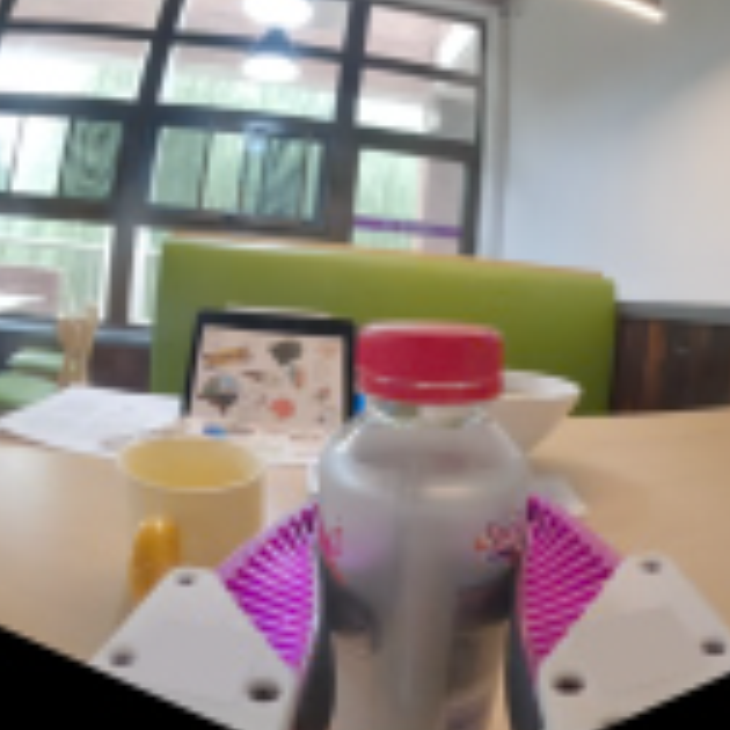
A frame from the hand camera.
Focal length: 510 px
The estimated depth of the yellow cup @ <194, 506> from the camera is 10.0 in.
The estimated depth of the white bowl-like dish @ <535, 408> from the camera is 19.1 in.
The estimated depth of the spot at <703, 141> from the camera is 47.9 in.
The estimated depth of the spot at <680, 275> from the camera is 54.6 in.
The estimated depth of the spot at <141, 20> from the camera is 100.7 in.
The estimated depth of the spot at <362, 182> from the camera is 122.1 in.
